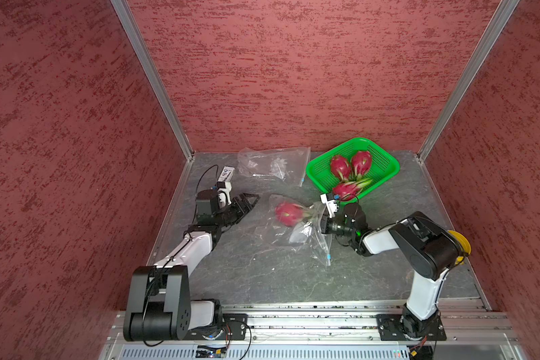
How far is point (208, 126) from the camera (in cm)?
114.5
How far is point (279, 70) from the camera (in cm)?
92.3
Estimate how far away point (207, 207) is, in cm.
68.6
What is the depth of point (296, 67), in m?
0.916
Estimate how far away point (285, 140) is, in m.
1.209
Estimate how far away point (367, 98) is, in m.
1.014
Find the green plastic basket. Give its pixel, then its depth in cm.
(384, 165), 112.7 cm
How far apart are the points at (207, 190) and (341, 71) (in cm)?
65.2
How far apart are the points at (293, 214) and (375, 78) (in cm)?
61.5
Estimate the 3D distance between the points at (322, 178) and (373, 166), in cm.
26.1
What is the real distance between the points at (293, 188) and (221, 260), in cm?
41.9
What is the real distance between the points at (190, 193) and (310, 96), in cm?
66.9
